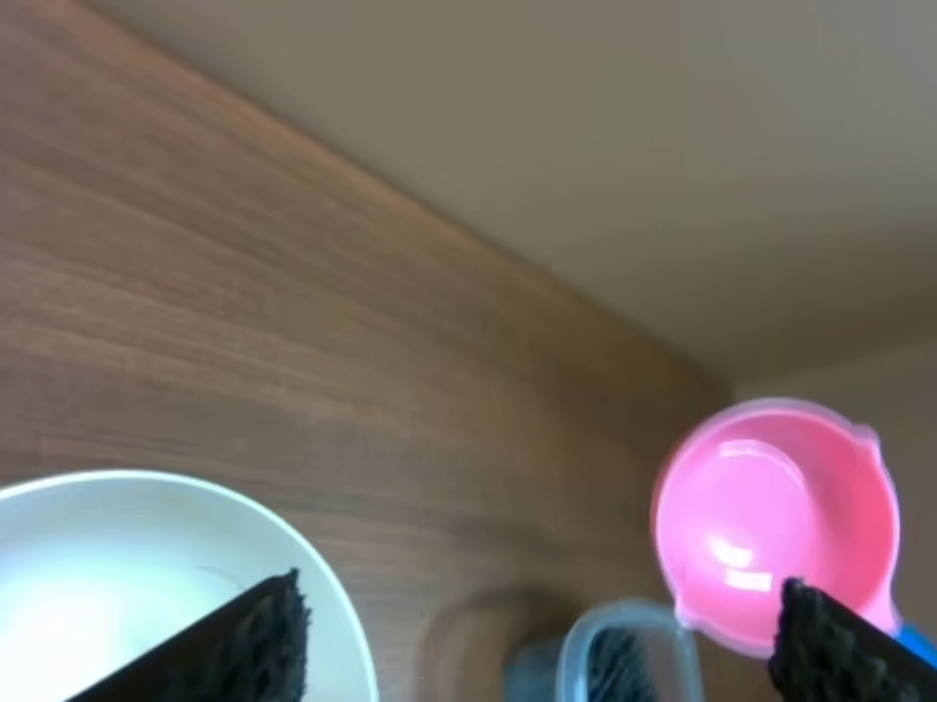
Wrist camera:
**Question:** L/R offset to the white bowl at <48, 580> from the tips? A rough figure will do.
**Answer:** About 6 in to the left, I think.

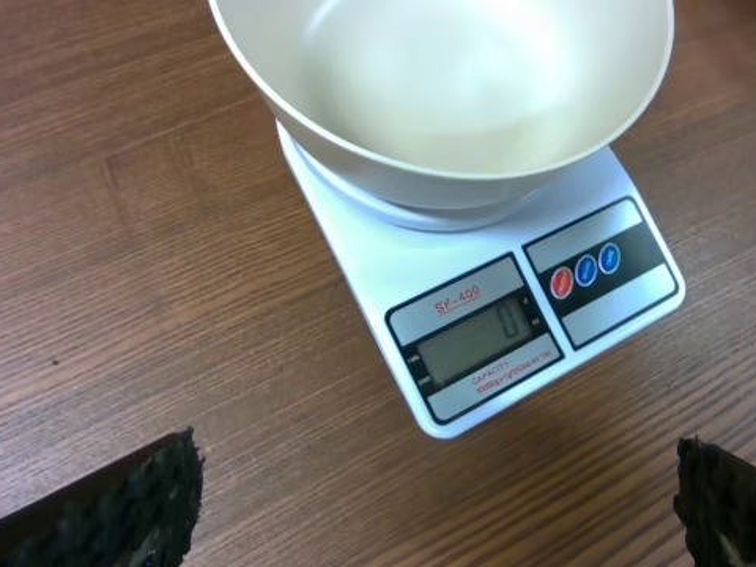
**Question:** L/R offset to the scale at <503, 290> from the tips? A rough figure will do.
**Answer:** About 1 in to the right, I think.

